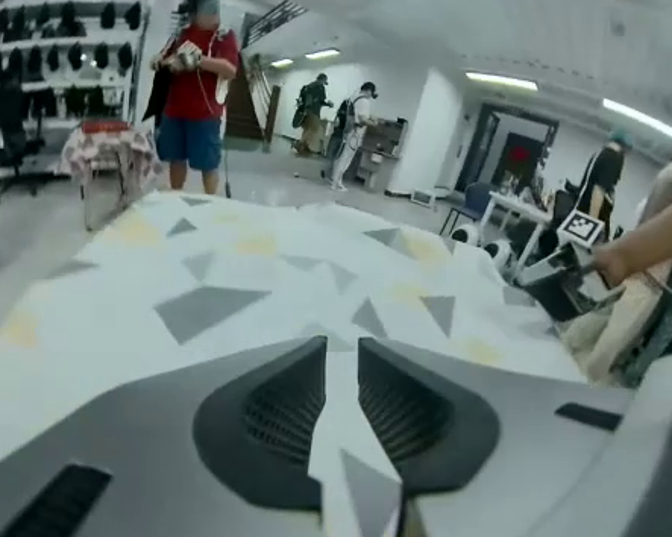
Question: which is deeper the spot at 311,50 or the spot at 166,96
Answer: The spot at 311,50 is the farther one.

Question: Which is the far one, the spot at 278,160 or the spot at 185,46?
Answer: the spot at 278,160

Question: What's the range from the camera to the spot at 346,191?
Answer: The camera is 338 cm from the spot at 346,191.

Question: Tell me if the spot at 285,308 is farther away than the spot at 464,49. Return a boolean.
Answer: false

Question: dist the spot at 311,50 to the spot at 464,49?
Answer: The distance is about 348 cm.

